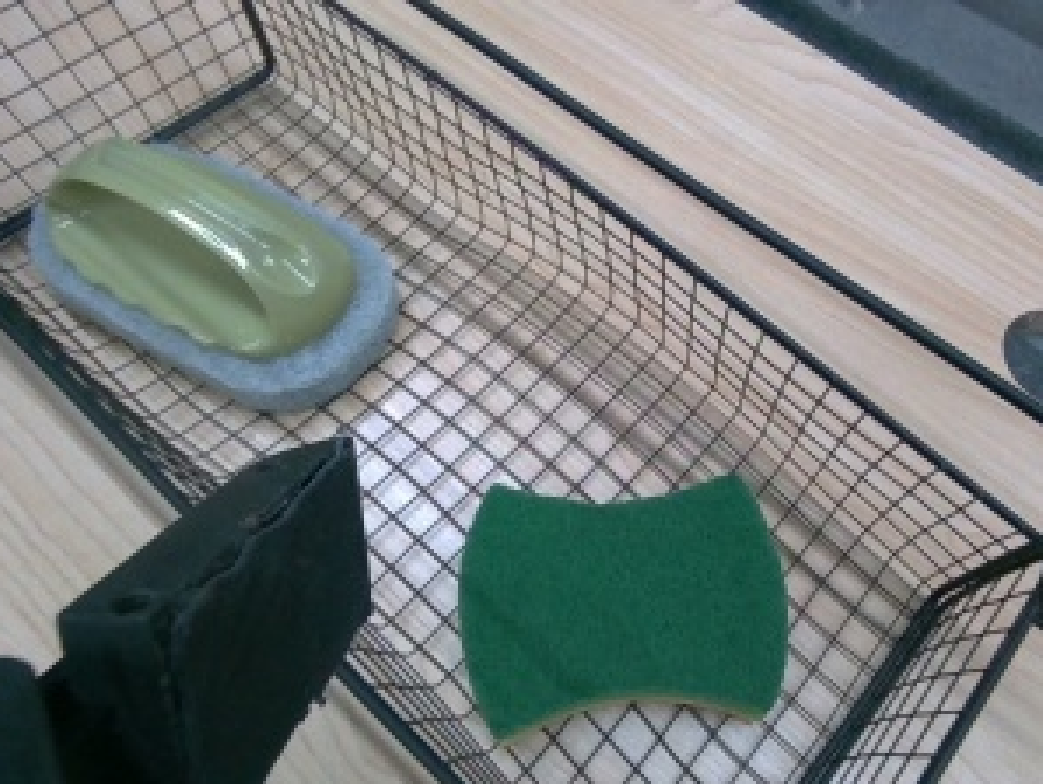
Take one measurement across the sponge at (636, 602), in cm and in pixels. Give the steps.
True size: about 10.0 cm
Edges: (458, 618), (786, 590)
Size in the image = sqrt((786 - 458)^2 + (618 - 590)^2) = 329 px
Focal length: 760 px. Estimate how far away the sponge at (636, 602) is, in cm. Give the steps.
Distance = focal length * true size / size in the image = 760 * 10.0 / 329 = 23.1 cm
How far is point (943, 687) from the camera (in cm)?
25.4
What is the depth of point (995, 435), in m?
0.299
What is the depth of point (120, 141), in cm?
26.0
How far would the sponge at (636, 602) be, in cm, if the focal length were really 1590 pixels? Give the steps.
Distance = focal length * true size / size in the image = 1590 * 10.0 / 329 = 48.3 cm
